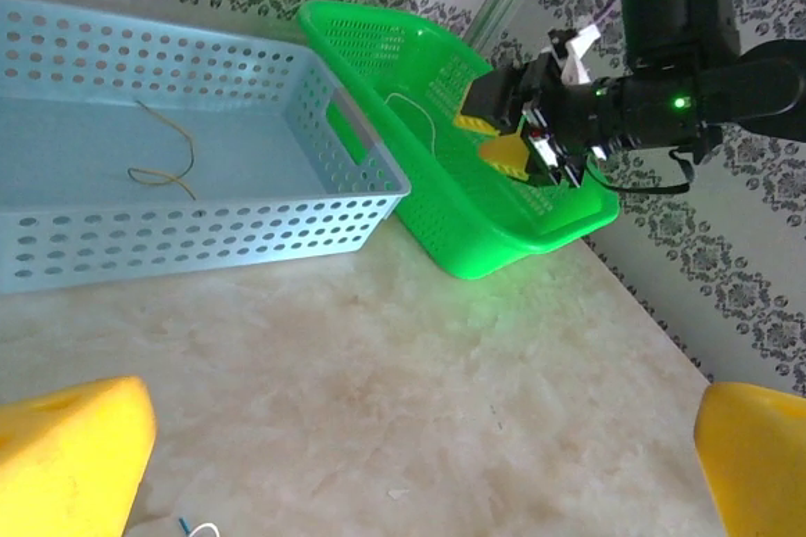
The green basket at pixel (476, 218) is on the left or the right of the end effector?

Right.

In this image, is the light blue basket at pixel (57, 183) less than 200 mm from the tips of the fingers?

No.

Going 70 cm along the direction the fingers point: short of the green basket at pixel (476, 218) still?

No.

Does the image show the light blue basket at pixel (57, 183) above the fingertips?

Yes.

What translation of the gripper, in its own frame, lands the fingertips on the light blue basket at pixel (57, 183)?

Left by 262 mm, down by 82 mm, forward by 284 mm.

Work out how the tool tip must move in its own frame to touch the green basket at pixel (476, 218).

Right by 44 mm, down by 133 mm, forward by 333 mm.

